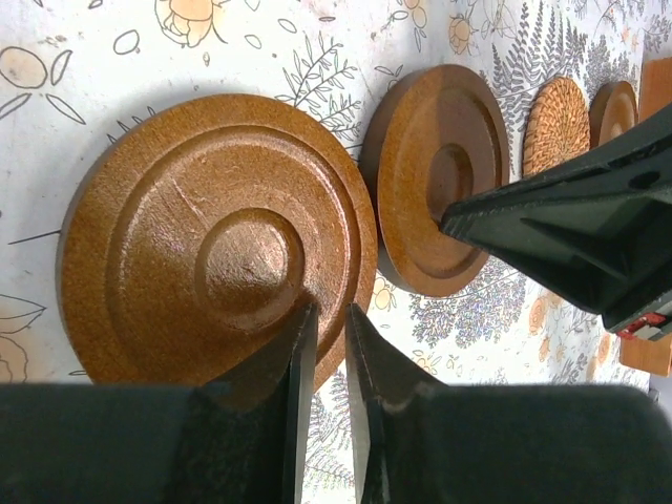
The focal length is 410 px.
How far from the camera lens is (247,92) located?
0.434 feet

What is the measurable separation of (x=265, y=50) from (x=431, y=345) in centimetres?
16.4

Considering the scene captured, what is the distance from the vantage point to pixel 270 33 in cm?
13.5

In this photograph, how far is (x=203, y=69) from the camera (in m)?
0.122

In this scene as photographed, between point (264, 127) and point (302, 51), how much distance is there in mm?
38

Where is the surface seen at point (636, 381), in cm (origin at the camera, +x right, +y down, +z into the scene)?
(43.4, 18.0, 58.8)

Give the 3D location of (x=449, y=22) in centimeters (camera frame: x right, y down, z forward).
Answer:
(5.4, -11.4, 19.5)

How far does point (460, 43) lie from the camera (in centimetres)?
20.3

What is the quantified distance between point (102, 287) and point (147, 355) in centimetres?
2.4

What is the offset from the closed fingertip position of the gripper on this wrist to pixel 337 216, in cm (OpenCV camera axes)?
(0.3, -3.4, 0.3)

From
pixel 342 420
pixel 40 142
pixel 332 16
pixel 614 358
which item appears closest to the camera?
pixel 40 142

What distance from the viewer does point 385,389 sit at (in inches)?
2.85

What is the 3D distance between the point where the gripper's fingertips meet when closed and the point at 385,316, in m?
0.053

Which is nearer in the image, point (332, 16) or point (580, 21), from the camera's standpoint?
point (332, 16)

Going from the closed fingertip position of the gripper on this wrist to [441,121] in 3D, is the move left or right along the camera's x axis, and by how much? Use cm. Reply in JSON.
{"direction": "right", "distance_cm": 5.0}

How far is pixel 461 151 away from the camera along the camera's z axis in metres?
0.201

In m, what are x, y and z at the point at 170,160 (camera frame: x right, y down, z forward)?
(-0.046, -0.027, 0.110)

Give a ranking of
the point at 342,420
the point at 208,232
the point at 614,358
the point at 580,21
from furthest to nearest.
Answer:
1. the point at 614,358
2. the point at 580,21
3. the point at 342,420
4. the point at 208,232

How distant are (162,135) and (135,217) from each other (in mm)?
23

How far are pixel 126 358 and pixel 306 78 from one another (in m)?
0.109

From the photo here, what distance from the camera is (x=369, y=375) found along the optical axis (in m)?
0.081

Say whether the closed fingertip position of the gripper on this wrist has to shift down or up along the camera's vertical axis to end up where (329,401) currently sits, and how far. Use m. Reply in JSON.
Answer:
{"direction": "down", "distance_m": 0.044}

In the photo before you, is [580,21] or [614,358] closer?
[580,21]

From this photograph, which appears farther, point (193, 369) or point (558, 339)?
point (558, 339)

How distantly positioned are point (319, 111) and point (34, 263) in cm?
10.3

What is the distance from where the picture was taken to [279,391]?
71mm

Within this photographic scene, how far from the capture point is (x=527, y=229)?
0.589 feet
